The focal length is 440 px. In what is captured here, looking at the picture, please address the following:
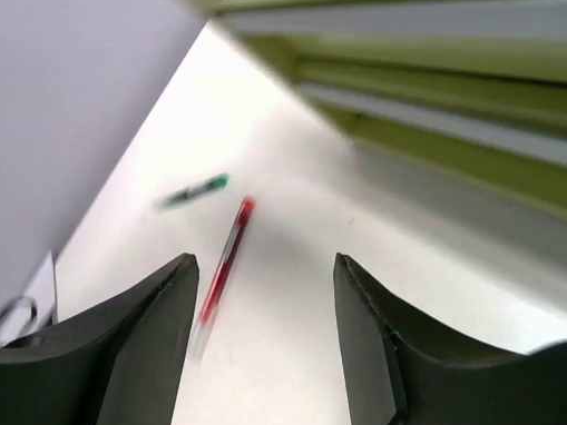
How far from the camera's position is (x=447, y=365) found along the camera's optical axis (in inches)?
2.15

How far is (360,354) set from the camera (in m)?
0.10

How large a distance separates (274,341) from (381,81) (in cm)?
18.3

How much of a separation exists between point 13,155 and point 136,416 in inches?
31.09

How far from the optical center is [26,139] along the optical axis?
0.74 m

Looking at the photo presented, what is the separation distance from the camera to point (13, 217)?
769 millimetres

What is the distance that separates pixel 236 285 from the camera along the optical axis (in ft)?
1.17

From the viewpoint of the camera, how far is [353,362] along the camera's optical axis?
0.11 metres

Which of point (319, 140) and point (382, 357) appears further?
point (319, 140)

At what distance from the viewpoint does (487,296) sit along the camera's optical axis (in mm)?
207

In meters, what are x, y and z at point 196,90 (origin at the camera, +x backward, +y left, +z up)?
(-0.644, 0.128, 0.180)

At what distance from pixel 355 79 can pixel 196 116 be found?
1.359ft

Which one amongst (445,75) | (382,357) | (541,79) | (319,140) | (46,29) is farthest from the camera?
(46,29)

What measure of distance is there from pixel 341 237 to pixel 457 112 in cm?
13.9

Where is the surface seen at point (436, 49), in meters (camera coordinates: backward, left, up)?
(-0.157, -0.055, 0.059)

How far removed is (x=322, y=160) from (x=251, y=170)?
9.6 centimetres

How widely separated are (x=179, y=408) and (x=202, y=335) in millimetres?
58

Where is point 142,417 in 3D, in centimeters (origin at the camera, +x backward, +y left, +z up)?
(-9.1, 3.0, -4.3)

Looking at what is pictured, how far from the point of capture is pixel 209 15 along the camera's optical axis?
0.23m

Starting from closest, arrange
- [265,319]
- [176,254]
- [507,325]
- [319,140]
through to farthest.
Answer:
[507,325], [265,319], [319,140], [176,254]

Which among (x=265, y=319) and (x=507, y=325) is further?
(x=265, y=319)

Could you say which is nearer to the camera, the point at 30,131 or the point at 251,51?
the point at 251,51

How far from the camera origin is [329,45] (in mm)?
219
